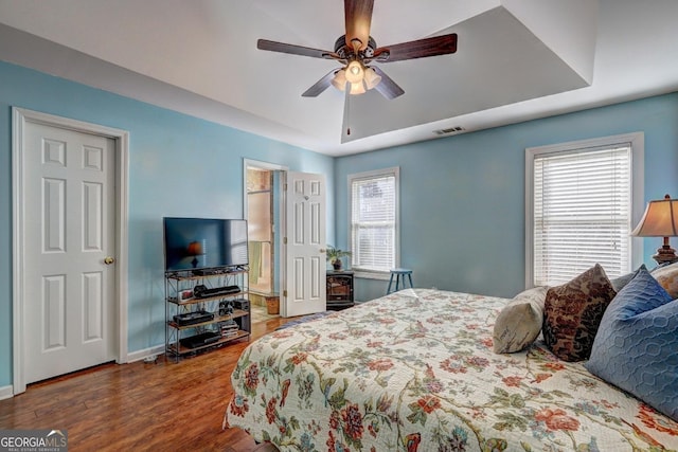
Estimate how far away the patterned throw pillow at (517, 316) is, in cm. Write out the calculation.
Edge pixels: (526, 289), (516, 352)
True span ≈ 28.8 cm
Apparent span = sqrt((526 - 516)^2 + (352 - 289)^2) = 64 px
Focal length ≈ 310 px
Depth = focal length * true span / apparent span = 310 * 28.8 / 64 = 139.5 cm
